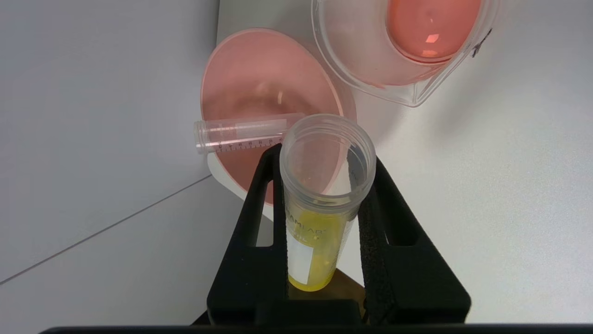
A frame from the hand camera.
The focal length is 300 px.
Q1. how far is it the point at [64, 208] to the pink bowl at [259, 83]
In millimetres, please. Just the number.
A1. 230

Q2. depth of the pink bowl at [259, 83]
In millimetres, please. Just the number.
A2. 296

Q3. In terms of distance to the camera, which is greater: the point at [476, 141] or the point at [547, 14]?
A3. point at [476, 141]

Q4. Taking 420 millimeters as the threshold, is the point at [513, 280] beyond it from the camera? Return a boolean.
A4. False

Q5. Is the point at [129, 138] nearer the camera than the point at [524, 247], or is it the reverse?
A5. point at [524, 247]

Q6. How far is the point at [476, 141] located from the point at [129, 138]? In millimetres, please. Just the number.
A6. 327

